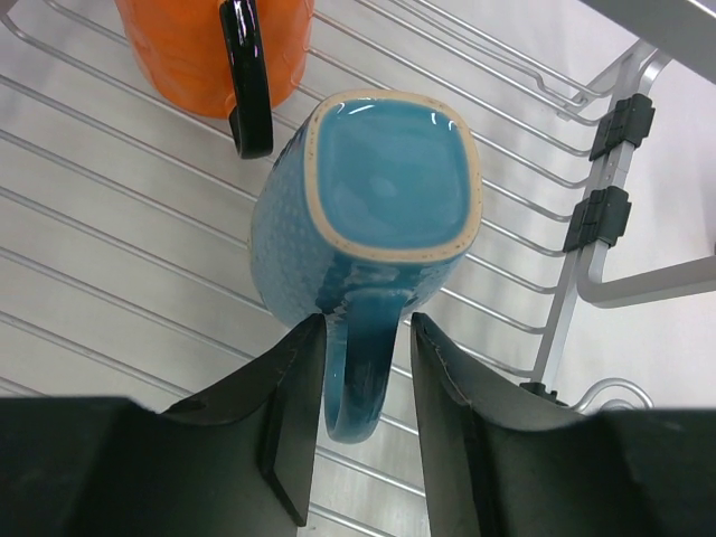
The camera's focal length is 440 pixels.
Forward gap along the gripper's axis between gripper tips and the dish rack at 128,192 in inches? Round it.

4 in

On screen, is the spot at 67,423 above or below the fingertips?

below

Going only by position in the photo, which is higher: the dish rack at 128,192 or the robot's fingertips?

the dish rack at 128,192

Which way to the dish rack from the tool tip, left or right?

left

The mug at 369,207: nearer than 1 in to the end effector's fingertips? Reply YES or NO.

NO

